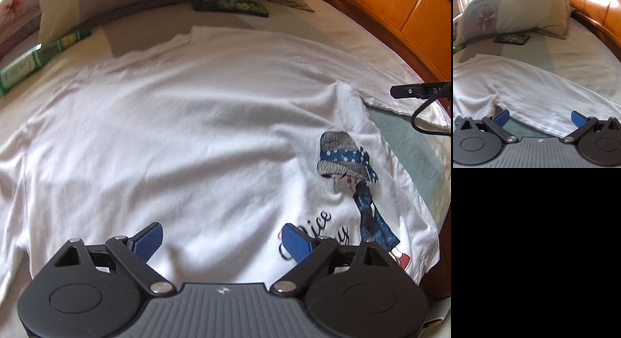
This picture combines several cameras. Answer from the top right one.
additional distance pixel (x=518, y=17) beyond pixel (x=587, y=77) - 4.3 inches.
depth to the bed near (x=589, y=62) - 11.0 inches.
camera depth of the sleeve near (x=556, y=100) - 8.0 inches.
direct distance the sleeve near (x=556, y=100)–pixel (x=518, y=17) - 15.3 inches.
